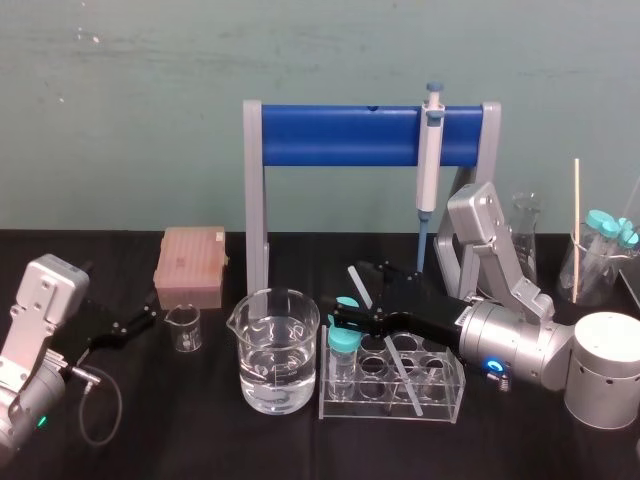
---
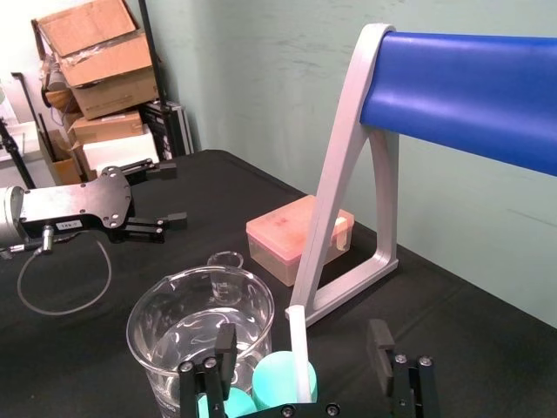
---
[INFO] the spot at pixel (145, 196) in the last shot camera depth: 625 mm
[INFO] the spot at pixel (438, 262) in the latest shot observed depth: 769 mm
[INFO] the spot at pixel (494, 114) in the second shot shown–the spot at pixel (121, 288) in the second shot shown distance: 418 mm
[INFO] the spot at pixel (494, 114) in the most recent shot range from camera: 205 mm
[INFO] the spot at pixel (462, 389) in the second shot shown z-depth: 294 mm
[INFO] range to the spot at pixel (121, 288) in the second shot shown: 419 mm
